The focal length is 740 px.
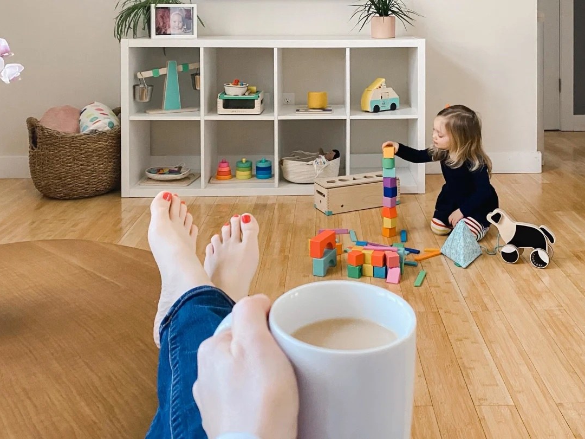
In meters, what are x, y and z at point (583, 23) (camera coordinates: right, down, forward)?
(2.05, -1.39, 5.18)

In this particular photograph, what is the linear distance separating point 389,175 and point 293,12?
4.60 feet

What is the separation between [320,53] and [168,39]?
0.83 meters

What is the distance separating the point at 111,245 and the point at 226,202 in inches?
72.4

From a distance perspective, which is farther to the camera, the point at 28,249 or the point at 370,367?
the point at 28,249

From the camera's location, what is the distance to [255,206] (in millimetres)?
3173

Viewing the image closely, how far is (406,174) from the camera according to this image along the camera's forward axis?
3.60m

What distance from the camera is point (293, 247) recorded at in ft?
8.32

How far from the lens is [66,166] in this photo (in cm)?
324

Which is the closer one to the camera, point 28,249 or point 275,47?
point 28,249

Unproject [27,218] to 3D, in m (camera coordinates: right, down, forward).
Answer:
(-1.05, -0.01, 2.98)

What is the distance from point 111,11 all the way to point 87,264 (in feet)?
8.83

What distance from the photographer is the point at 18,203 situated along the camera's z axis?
3.24 metres

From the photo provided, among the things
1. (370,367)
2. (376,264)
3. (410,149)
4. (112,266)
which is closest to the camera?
(370,367)

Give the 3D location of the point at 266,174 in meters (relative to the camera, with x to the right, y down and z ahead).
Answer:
(-0.12, -0.21, 3.52)

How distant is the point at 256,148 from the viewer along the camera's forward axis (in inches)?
151

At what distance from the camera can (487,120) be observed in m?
3.79

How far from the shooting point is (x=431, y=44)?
3.73 meters

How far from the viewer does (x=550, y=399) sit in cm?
142

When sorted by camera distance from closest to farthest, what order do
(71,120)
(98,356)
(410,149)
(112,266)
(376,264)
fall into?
1. (98,356)
2. (112,266)
3. (376,264)
4. (410,149)
5. (71,120)

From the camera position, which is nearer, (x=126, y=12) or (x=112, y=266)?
(x=112, y=266)

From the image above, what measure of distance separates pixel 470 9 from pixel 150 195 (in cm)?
183

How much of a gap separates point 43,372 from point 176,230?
17.7 inches
